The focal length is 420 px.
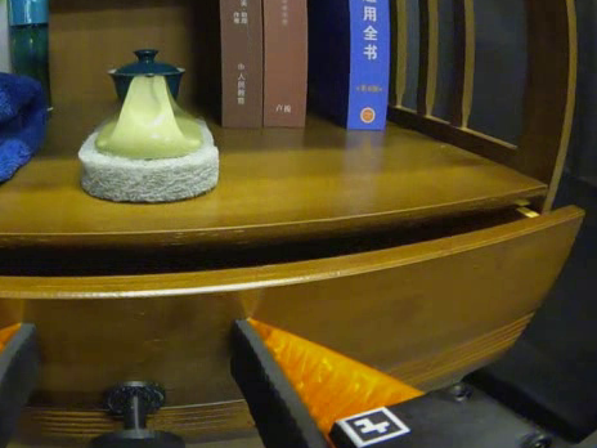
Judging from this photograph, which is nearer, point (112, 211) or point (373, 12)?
point (112, 211)

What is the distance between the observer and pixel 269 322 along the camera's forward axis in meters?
0.147

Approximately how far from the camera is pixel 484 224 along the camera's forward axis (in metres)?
0.242

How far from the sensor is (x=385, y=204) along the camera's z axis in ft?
0.704

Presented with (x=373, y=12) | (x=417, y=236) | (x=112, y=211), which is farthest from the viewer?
(x=373, y=12)

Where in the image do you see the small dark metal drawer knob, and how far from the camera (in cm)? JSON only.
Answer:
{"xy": [134, 401], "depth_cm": 13.0}

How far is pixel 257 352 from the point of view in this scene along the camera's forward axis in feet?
0.410

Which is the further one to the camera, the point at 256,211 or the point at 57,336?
the point at 256,211

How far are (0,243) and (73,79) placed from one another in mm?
372

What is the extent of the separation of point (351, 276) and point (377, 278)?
0.040 ft

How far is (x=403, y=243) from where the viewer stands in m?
0.215

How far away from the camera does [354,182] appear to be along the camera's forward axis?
243 mm

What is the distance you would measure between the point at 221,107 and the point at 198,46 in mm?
174

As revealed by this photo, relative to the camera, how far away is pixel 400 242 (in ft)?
0.703

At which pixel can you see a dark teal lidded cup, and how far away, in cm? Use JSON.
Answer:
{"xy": [146, 65], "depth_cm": 34.9}

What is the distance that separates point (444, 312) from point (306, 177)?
4.65 inches

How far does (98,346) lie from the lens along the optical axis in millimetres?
127

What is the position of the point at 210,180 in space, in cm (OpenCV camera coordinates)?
(-4.4, -2.5, 20.6)

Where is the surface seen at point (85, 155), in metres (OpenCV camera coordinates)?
(-0.103, -0.038, 0.184)
